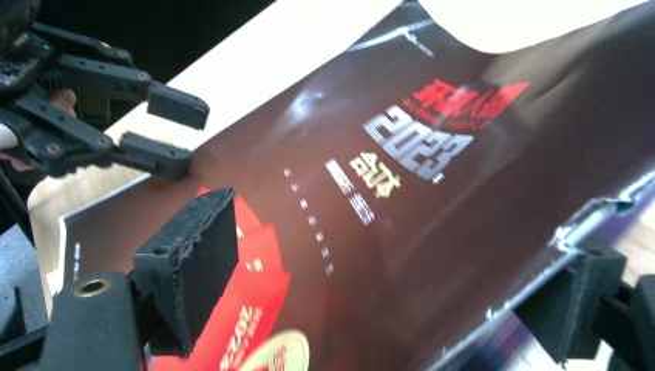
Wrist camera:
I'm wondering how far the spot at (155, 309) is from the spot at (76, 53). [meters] Around 0.23m.
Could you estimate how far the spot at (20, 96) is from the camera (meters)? Around 0.18m.
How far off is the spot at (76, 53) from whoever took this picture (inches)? Around 8in.
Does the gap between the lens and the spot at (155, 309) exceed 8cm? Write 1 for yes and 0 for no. 0
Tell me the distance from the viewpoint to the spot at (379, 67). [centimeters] Around 22cm.
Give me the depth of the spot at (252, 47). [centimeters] Around 36cm.
